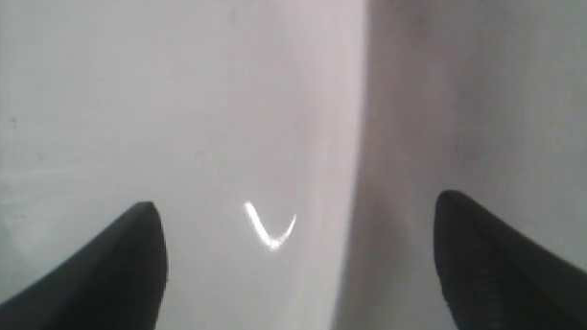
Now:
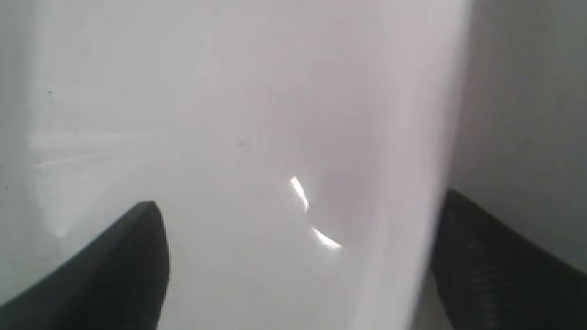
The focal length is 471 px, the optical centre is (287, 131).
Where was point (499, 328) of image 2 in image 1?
on the gripper
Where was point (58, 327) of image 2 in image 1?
on the gripper
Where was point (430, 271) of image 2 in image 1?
on the gripper
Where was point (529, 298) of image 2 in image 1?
on the gripper
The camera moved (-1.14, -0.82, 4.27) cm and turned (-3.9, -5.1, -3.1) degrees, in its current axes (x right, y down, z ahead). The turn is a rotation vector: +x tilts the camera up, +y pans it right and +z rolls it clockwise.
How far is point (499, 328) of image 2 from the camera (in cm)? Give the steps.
Match in image 1: it moves with the camera, so can't triangulate
Depth by eye ≈ 7.5 cm
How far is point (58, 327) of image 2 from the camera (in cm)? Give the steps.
Match in image 1: it moves with the camera, so can't triangulate
Depth by eye ≈ 7.1 cm
